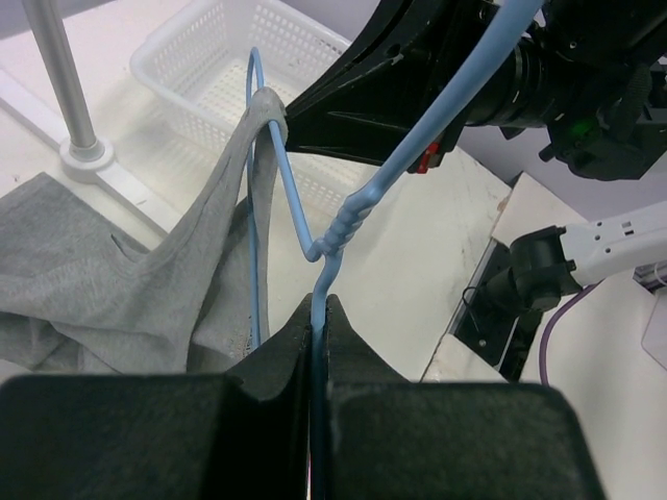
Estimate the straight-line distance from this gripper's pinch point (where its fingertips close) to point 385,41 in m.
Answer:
0.15

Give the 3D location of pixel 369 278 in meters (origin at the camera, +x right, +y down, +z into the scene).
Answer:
(0.040, 0.035, 0.555)

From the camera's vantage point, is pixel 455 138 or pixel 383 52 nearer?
pixel 383 52

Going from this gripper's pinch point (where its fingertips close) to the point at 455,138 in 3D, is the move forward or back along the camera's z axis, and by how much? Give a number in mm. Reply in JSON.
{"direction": "forward", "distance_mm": 86}

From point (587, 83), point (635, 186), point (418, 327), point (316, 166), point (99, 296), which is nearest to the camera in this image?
point (587, 83)

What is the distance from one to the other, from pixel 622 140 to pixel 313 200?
1.174 ft

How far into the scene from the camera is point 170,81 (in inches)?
20.49

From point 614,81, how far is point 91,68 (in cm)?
61.4

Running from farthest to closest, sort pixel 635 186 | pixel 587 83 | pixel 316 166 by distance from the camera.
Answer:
pixel 635 186, pixel 316 166, pixel 587 83

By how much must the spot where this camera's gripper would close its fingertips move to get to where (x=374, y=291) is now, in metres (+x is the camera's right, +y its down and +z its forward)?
(0.054, 0.027, 0.400)

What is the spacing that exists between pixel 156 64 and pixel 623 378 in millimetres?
803

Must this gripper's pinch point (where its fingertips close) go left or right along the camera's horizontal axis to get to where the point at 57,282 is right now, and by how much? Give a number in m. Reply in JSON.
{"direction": "left", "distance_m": 0.248}

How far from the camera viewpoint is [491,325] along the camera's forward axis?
57.8 cm

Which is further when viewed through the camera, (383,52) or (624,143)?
(624,143)

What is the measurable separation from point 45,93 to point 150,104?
12.2 centimetres

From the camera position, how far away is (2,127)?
18.61 inches

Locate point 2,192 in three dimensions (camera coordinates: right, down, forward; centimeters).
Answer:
(-37.1, -6.7, 44.1)

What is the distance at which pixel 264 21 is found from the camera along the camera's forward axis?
606 mm

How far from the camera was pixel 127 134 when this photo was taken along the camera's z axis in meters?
0.53

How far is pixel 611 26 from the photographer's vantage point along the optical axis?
216 millimetres

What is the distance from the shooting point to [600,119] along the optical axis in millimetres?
260

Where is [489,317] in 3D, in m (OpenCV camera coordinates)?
(0.214, 0.092, 0.582)

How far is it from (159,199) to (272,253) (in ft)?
0.49

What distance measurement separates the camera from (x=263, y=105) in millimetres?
191

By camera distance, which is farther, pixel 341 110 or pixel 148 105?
pixel 148 105

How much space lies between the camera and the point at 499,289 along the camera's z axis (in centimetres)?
55.3

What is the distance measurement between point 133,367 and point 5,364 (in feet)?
0.36
